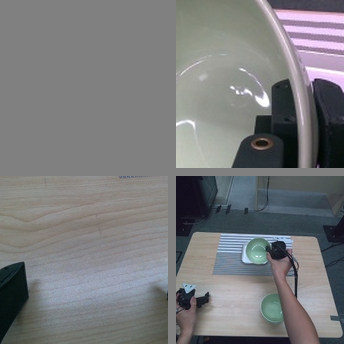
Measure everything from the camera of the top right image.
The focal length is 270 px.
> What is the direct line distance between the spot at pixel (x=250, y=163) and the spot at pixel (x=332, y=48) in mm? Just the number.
258
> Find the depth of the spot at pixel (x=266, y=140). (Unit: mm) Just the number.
75
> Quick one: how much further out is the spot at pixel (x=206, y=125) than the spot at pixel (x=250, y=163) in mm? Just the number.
107
